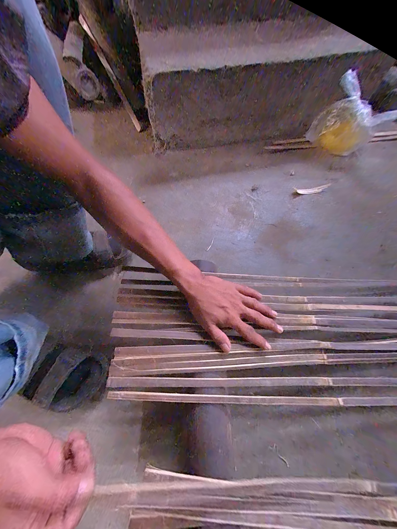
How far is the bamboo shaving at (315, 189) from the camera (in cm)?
54.0
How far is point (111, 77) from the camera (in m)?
0.67
